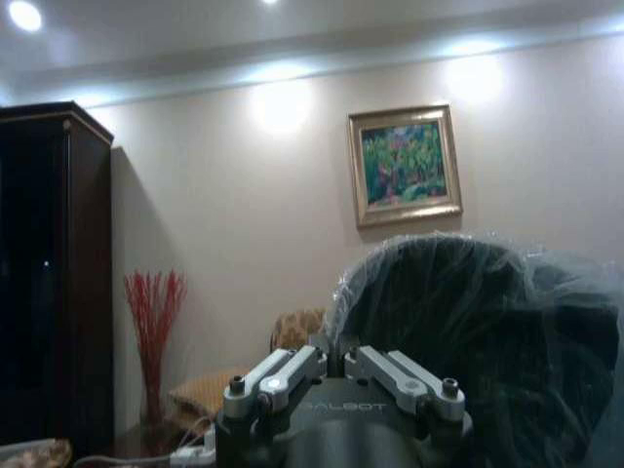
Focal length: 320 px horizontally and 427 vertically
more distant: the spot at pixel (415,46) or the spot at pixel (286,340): The spot at pixel (415,46)
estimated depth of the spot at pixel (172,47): 2.43 m
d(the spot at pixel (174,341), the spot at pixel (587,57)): 3.65 m
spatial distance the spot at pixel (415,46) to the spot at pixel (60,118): 2.56 m
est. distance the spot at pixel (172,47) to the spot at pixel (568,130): 3.15 m
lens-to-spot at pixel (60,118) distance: 2.00 m
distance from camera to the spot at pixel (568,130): 2.48 m
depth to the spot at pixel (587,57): 2.56 m
